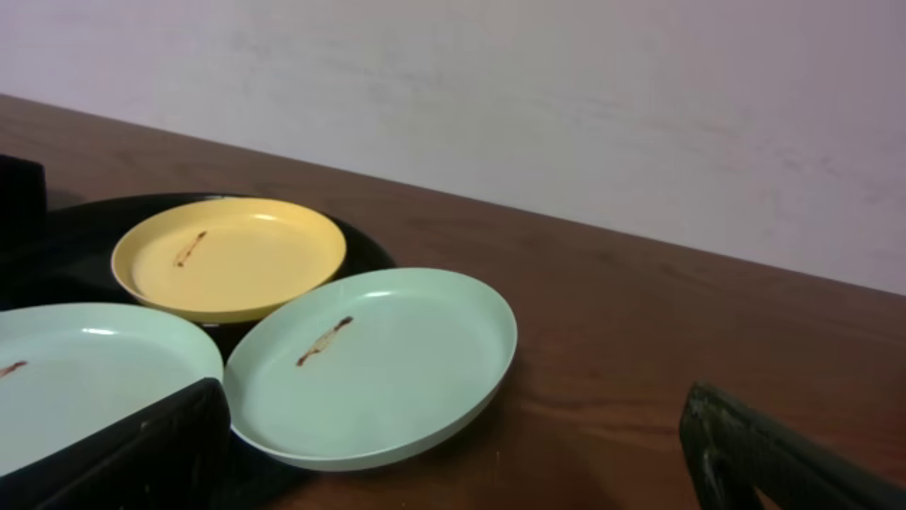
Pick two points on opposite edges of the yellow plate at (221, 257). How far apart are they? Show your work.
Real span ≈ 18.2 cm
Edge pixels: (112, 260), (341, 260)
Span in the image = 341 - 112 = 229 px
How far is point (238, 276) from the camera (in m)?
0.39
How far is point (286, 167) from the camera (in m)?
0.61
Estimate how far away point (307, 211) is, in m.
0.47
